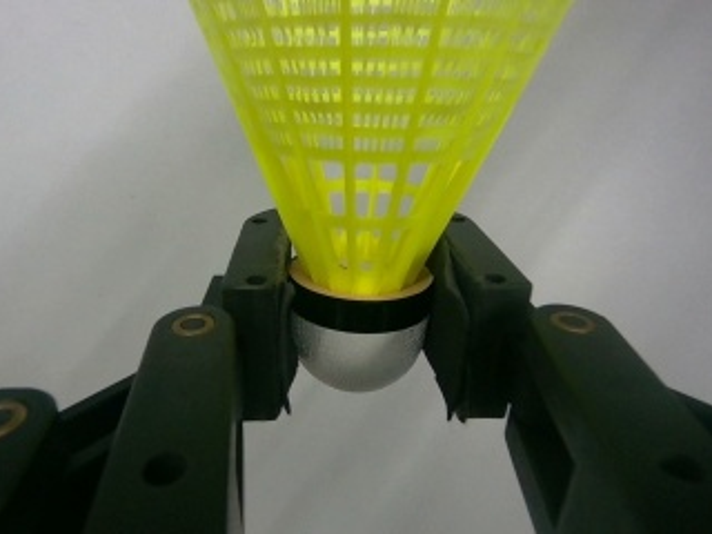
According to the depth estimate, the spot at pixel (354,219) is 78 millimeters from the camera.
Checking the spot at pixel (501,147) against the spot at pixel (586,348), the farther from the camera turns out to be the spot at pixel (501,147).
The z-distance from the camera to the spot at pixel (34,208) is 150 millimeters.
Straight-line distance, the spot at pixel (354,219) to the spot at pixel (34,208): 128 millimeters.
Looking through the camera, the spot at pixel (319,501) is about 151 millimeters away.
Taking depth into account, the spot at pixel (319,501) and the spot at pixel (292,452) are 17 millimeters apart.
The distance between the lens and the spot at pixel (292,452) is 152 millimeters.
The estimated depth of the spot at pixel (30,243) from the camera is 149 millimeters.
